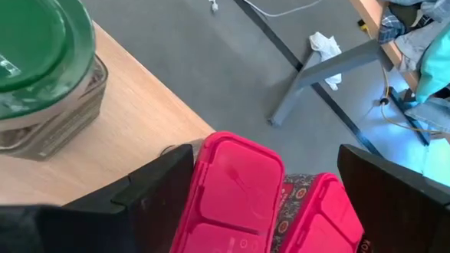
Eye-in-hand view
Question: How much must you move, and which ways, to put your fingers on the pink-red boxes at [231, 192]?
Answer: Left: 1.6 cm, then down: 1.5 cm, then back: 0.6 cm

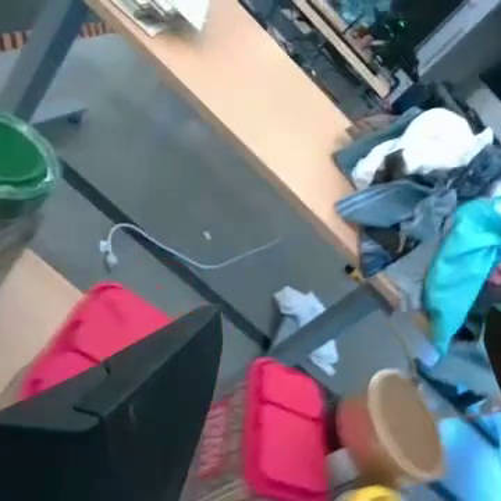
Question: How much must you move, and which ways, to put your fingers on the tan-lidded jar at [402, 423]?
Answer: Right: 3.7 cm, then down: 11.0 cm, then forward: 8.8 cm

